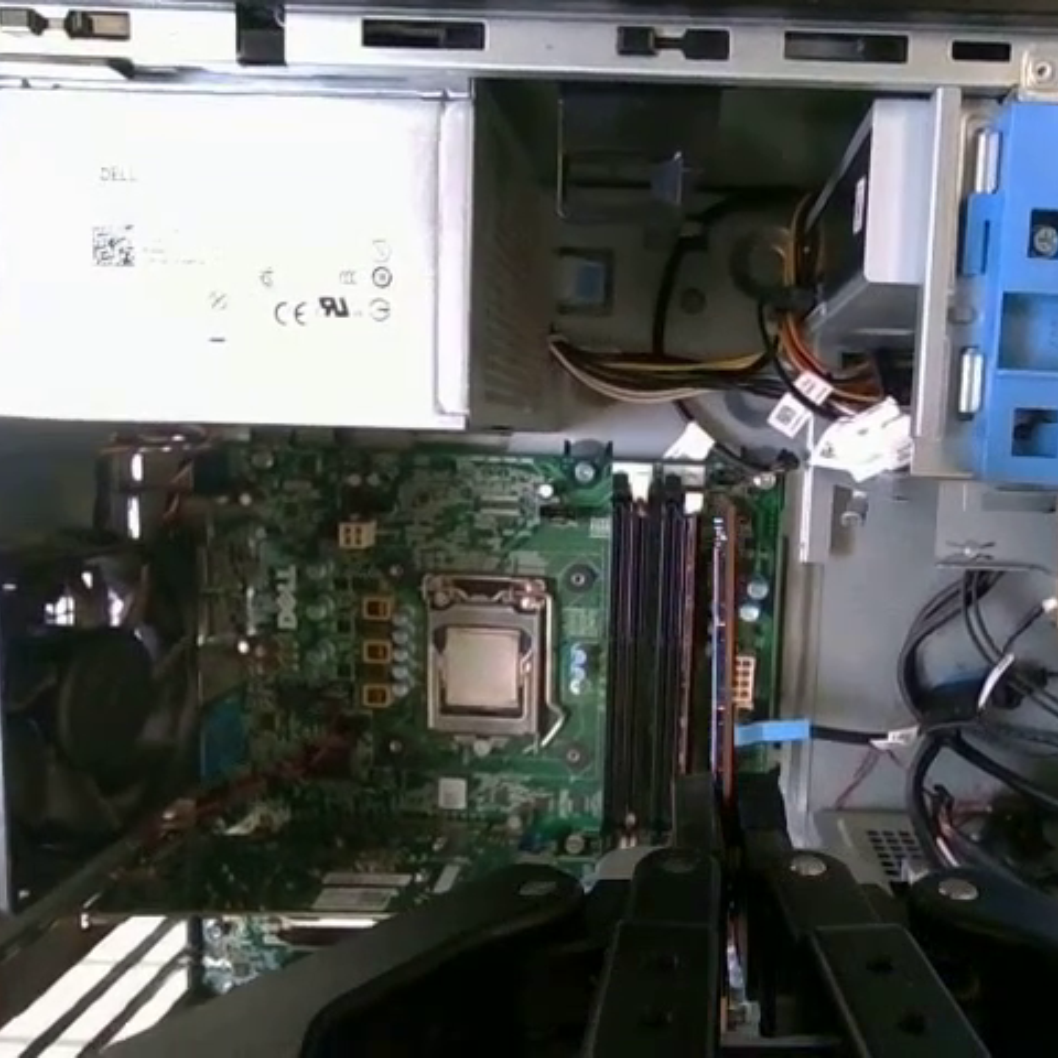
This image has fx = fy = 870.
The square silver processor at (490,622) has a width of 0.049 m.
